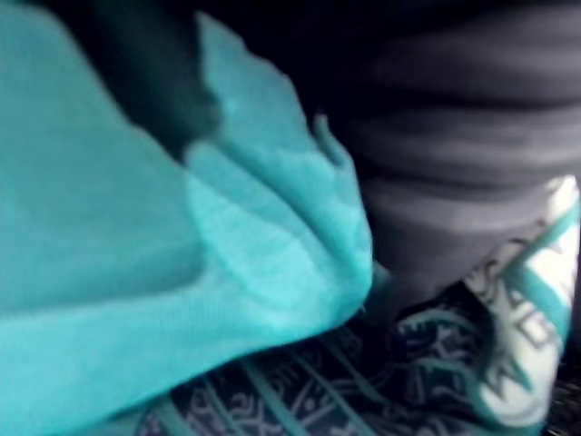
So how far away from us is point (231, 48) in this picture? In m, please.
0.075m or so.

is the camera less than 0.1m away from point (566, 160)
Write 1 for yes and 0 for no.
1

Depth reading at point (154, 267)? In m, please.
Close to 0.070m.

